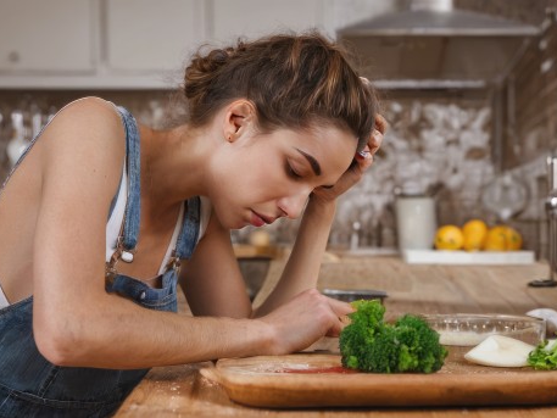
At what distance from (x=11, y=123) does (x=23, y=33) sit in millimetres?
577

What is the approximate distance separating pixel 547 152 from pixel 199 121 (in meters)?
2.30

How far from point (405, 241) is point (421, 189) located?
1.67ft

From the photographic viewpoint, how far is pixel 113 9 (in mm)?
4025

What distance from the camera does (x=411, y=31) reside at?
11.5 feet

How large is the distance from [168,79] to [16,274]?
424 millimetres

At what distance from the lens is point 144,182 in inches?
54.7

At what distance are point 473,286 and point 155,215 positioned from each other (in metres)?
1.02

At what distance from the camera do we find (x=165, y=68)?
402 cm

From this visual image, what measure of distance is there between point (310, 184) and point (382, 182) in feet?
10.6

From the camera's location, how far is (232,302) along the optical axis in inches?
62.9

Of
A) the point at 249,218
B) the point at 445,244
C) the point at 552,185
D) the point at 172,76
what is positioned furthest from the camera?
the point at 445,244

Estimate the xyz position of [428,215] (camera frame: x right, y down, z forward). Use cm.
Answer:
(70, 3, 389)

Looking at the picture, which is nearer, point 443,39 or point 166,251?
point 166,251

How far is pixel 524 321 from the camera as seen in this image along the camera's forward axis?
110cm

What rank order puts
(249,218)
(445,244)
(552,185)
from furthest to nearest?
(445,244) > (552,185) > (249,218)

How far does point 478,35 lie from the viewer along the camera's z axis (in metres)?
3.55

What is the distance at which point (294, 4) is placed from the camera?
3.98 m

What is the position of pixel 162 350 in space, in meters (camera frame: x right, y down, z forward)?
(-0.14, 0.17, 0.99)

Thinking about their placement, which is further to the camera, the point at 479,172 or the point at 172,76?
the point at 479,172

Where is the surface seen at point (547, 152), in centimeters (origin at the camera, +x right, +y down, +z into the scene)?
(107, -22, 330)

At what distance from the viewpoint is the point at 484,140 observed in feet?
14.4

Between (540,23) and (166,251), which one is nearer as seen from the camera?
(166,251)
